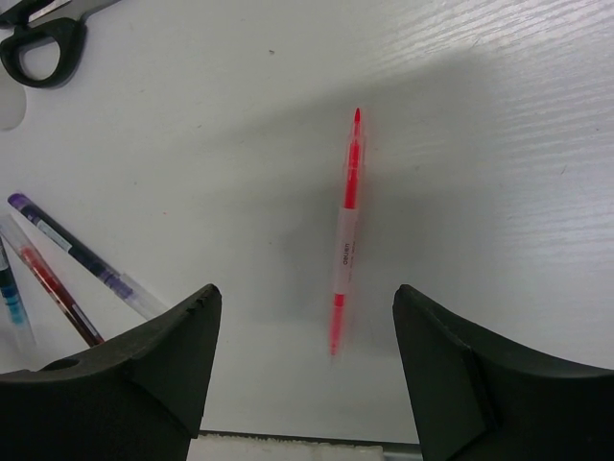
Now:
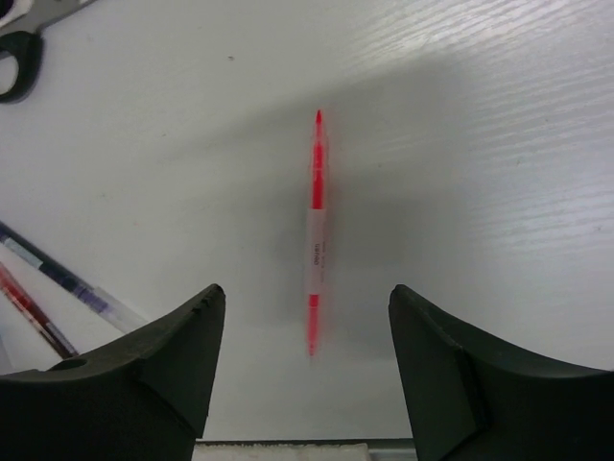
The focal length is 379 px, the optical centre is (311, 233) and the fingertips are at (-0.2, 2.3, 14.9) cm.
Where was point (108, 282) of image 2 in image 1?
[133, 270]
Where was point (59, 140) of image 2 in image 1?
[95, 127]
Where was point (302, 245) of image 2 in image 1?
[331, 244]
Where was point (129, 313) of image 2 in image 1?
[153, 301]
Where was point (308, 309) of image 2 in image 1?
[333, 309]
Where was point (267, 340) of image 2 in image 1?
[288, 337]
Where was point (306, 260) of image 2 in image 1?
[335, 260]
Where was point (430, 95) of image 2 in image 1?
[474, 98]
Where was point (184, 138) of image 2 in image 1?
[216, 131]
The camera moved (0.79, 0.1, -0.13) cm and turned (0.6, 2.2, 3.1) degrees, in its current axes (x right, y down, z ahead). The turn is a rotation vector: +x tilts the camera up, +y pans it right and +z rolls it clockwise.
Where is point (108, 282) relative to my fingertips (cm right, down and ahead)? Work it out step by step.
Match in image 1: (133, 270)
Lens distortion: small, but the point shifts too little to triangulate reliably
Depth ≈ 25.2 cm
Right of the camera = (x - centre x) * depth / focal length = (108 - 311) * 25.2 / 379 = -13.5 cm
Down from the camera = (y - centre y) * depth / focal length = (282 - 233) * 25.2 / 379 = 3.3 cm
From the fingertips = (right, down, depth) - fingertips = (-13.5, 3.3, 25.2) - (-0.2, 2.3, 14.9) = (-13.3, 1.0, 10.3) cm
Between the fingers? no
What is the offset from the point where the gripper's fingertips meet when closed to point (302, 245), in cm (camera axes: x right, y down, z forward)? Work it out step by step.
Match in image 1: (331, 244)
Lens distortion: small
With the camera's turn undone = (331, 244) rotated by (-0.6, -2.2, -3.1) degrees = (317, 247)
Shift in x = 317 - 302 = 15 px
Pixels from centre = 317 - 311 = 6 px
Depth = (focal length * move right - pixels from centre * move ahead) / shift = (379 * 0.79 - 6 * (-0.13)) / 15 = (299.41 - (-0.78)) / 15 = 300.19 / 15 = 20.0 cm
Right of the camera = (x - centre x) * depth / focal length = (302 - 311) * 20.0 / 379 = -0.5 cm
Down from the camera = (y - centre y) * depth / focal length = (245 - 233) * 20.0 / 379 = 0.6 cm
From the fingertips = (right, down, depth) - fingertips = (-0.5, 0.6, 20.0) - (-0.2, 2.3, 14.9) = (-0.3, -1.7, 5.1) cm
Between the fingers? no
